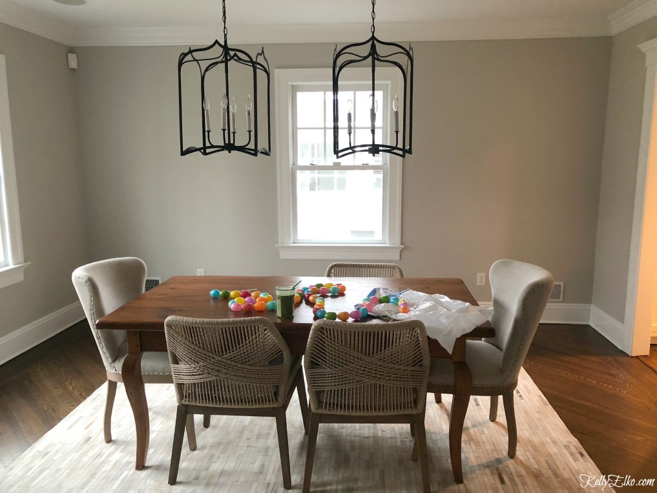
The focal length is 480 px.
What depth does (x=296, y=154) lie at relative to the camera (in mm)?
4125

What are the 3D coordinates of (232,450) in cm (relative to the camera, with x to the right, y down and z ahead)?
(-46, 98, 232)

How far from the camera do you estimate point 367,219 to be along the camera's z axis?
165 inches

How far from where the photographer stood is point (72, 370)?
10.6ft

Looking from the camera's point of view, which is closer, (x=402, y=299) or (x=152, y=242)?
(x=402, y=299)

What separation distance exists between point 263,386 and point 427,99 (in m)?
2.86

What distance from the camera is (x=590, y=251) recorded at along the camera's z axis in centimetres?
400

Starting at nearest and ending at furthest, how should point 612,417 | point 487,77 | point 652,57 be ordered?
point 612,417 → point 652,57 → point 487,77

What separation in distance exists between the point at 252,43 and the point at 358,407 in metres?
3.15

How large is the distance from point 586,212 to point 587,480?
97.4 inches

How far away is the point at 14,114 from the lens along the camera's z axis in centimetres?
344

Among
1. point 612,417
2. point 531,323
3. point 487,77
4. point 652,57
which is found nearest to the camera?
point 531,323

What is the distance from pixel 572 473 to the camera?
214 centimetres

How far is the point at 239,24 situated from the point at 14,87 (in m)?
1.70

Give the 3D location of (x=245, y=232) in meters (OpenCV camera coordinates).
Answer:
(-0.73, -0.12, 4.21)

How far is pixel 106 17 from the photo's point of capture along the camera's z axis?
11.9 ft

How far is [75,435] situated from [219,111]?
265cm

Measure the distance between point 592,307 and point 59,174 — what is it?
14.9 feet

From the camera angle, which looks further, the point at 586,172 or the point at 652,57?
the point at 586,172

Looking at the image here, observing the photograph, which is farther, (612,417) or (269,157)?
(269,157)

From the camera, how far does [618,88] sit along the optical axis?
11.9 feet

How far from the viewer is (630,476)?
7.02ft

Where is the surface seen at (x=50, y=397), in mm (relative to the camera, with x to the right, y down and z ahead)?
(-1643, 892, 2836)
